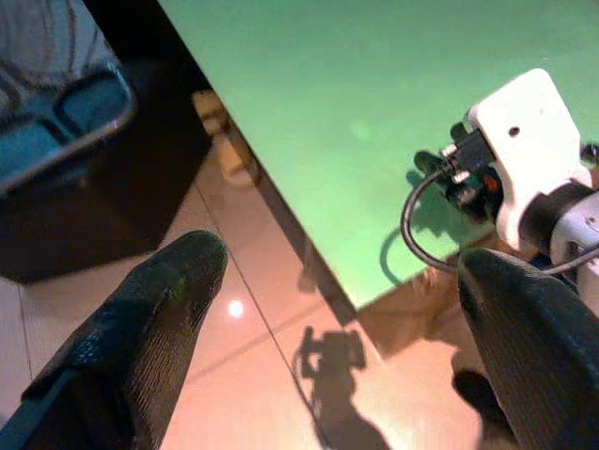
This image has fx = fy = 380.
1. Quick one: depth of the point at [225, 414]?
Approx. 80 centimeters.
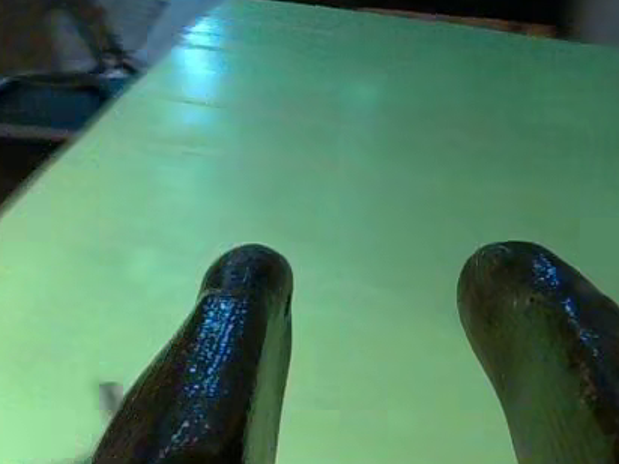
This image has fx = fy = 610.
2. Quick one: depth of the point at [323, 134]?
Approx. 47 centimeters.
